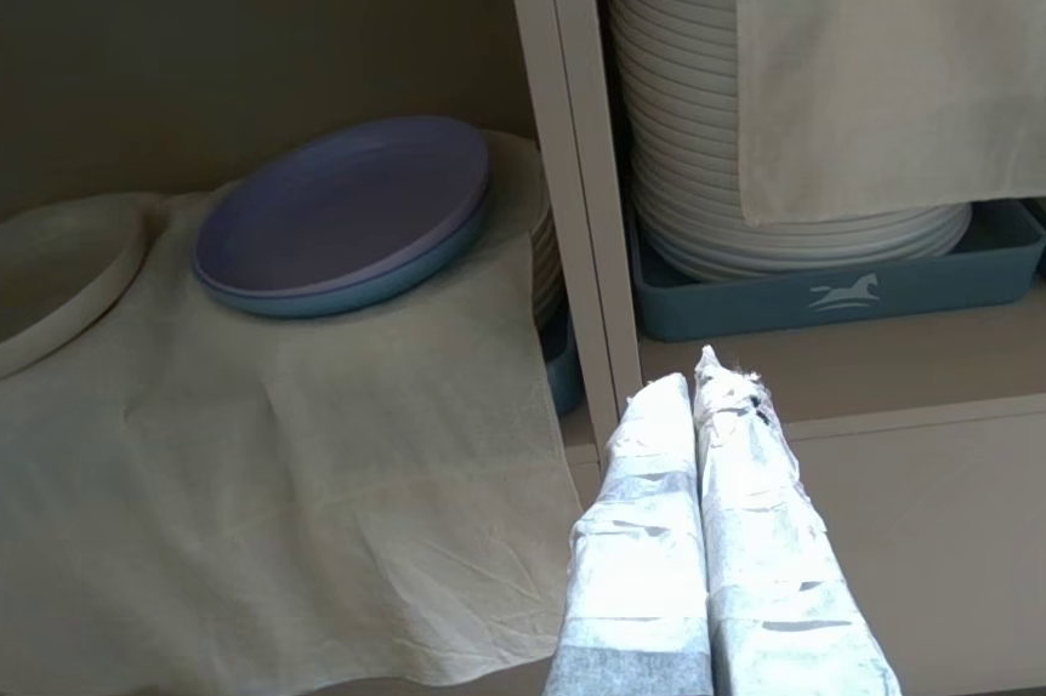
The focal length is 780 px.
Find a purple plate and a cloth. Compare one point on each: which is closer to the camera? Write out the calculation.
Purple plate: pixel (368, 194), depth ≈ 52.1 cm
Cloth: pixel (239, 513), depth ≈ 45.6 cm
Comparison: 45.6 < 52.1
Closer to the camera: cloth
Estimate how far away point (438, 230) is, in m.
0.439
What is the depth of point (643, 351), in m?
0.489
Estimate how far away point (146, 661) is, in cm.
49.8
